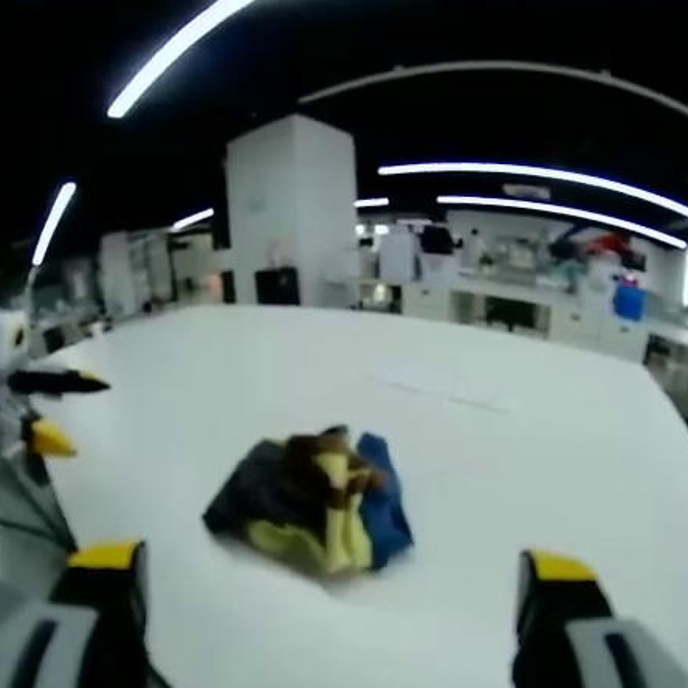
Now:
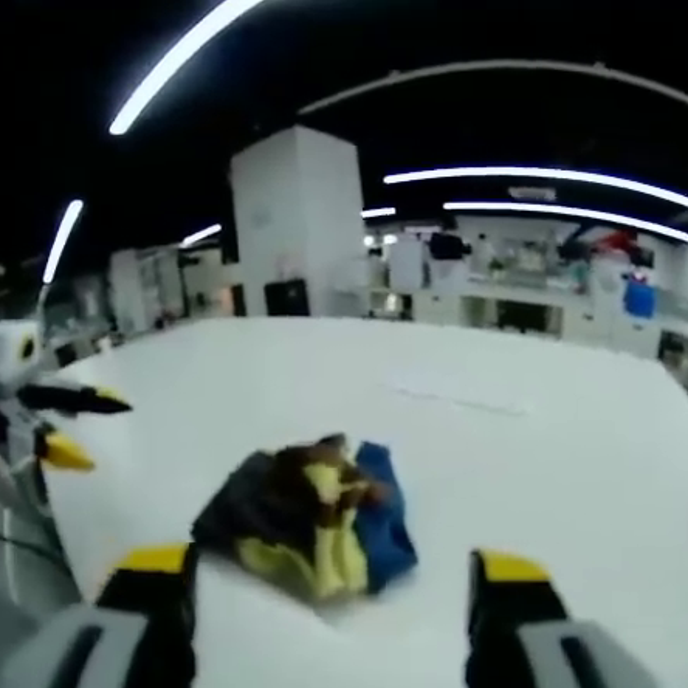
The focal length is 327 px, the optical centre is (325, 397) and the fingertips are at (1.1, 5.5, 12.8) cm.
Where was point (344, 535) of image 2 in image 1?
[351, 517]
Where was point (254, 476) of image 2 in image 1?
[265, 463]
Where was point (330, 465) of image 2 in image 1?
[339, 454]
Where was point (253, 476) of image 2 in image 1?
[263, 463]
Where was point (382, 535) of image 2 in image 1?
[383, 518]
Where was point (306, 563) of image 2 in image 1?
[316, 542]
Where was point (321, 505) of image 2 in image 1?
[332, 490]
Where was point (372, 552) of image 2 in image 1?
[375, 533]
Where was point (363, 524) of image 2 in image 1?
[367, 508]
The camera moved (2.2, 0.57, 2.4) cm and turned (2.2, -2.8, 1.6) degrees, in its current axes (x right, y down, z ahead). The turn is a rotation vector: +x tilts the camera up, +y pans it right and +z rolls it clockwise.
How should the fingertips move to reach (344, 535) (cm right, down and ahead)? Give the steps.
Same point in image 1: (351, 517)
Lens distortion: small
Without the rotation = (351, 517) rotated by (-2.2, 2.8, -1.6) degrees = (371, 531)
Disparity in x = 371 - 344 = 27 px
Pixels from centre = 371 - 325 = 46 px
Depth = (focal length × move right - pixels from centre × move ahead) / disparity = (327 × 2.2 - 46 × 2.4) / 27 = (719.4 - 110.4) / 27 = 609 / 27 = 22.6 cm
Right of the camera ≈ 1.4 cm
Down from the camera ≈ 10.2 cm
Offset = (right, down, depth) - fingertips = (1.4, 10.2, 22.6) - (1.1, 5.5, 12.8) = (0.3, 4.7, 9.8) cm
Between the fingers? no
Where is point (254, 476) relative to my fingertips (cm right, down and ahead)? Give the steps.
Same point in image 1: (265, 463)
Lens distortion: small
Without the rotation = (265, 463) rotated by (-2.2, 2.8, -1.6) degrees = (283, 477)
Disparity in x = 283 - 254 = 29 px
Pixels from centre = 283 - 325 = -42 px
Depth = (focal length × move right - pixels from centre × move ahead) / disparity = (327 × 2.2 - (-42) × 2.4) / 29 = (719.4 - (-100.8)) / 29 = 820.2 / 29 = 28.3 cm
Right of the camera ≈ -6.3 cm
Down from the camera ≈ 7.1 cm
Offset = (right, down, depth) - fingertips = (-6.3, 7.1, 28.3) - (1.1, 5.5, 12.8) = (-7.4, 1.6, 15.5) cm
Between the fingers? no
